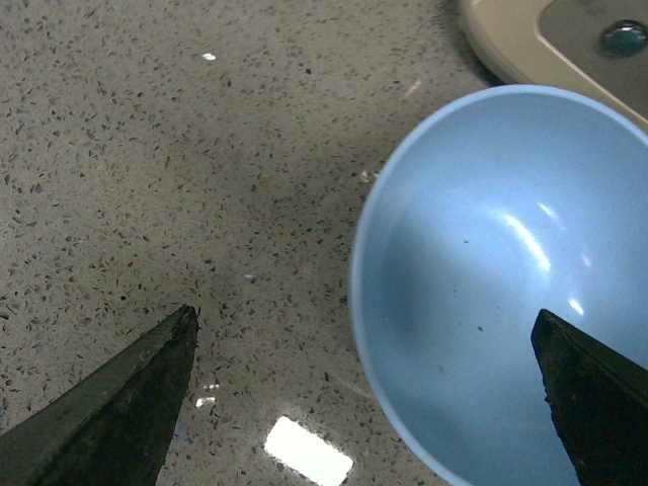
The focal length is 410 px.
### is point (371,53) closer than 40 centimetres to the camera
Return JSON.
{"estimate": true}

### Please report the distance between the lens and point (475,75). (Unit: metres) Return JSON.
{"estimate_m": 0.192}

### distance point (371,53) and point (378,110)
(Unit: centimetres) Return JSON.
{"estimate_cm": 2.8}

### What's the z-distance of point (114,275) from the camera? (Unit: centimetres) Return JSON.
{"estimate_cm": 14.6}

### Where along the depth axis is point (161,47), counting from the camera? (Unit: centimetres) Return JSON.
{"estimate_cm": 16.3}

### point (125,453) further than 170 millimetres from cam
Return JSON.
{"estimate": false}

